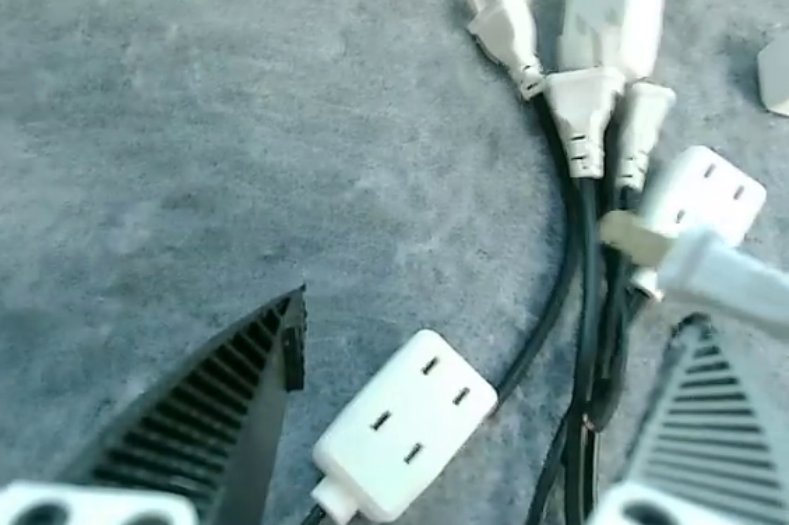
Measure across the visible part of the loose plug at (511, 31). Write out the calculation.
Physical size ≈ 2.2 cm
Endpoints: (475, 37), (536, 27)
Size in pixels = √((536 - 475)² + (37 - 27)²) = 62 px
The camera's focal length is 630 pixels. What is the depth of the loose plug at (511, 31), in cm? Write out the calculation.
Depth = focal length · physical size / size in pixels = 630 · 2.2 / 62 = 22.4 cm
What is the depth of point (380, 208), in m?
0.215
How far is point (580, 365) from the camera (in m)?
0.187
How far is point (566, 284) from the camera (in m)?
0.202
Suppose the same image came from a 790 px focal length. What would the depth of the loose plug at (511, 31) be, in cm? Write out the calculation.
Depth = focal length · physical size / size in pixels = 790 · 2.2 / 62 = 28.0 cm
